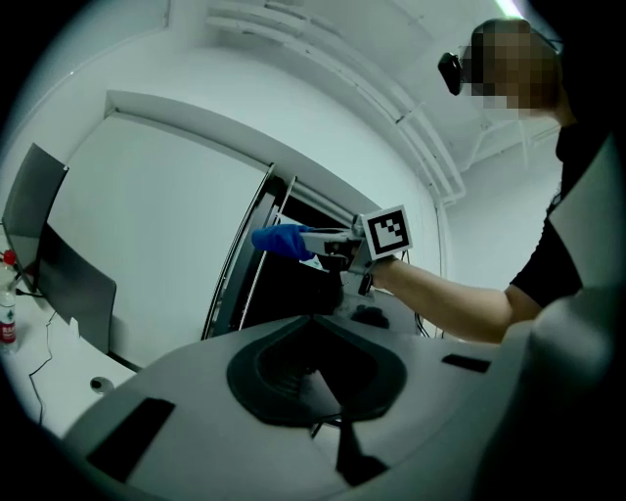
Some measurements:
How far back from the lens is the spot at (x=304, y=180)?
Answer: 801 mm
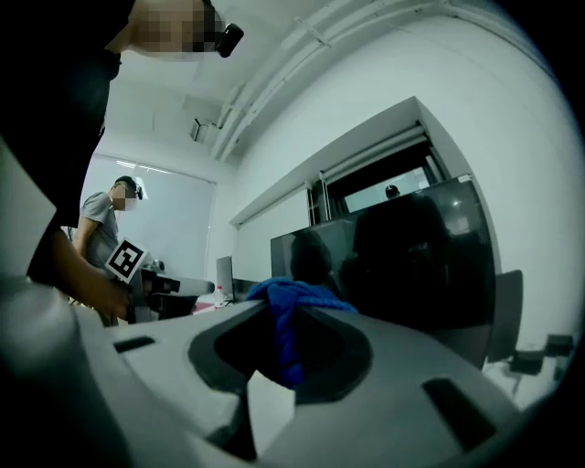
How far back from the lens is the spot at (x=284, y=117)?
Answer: 1217 mm
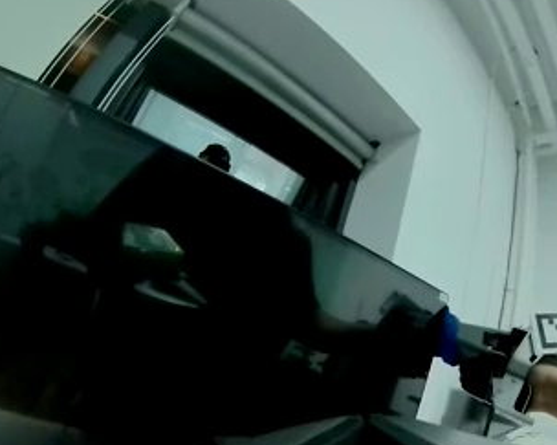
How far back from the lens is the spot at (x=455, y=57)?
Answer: 1035 mm
